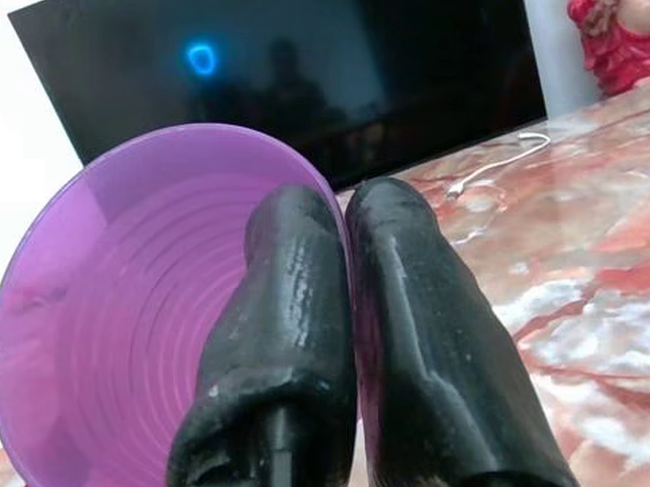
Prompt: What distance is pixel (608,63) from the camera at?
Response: 126.4 centimetres

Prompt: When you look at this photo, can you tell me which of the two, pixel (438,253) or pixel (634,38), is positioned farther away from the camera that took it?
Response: pixel (634,38)

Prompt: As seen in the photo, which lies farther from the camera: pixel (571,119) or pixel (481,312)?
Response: pixel (571,119)

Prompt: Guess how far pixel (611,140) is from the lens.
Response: 70.4 centimetres

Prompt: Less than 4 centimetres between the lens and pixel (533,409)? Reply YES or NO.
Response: NO

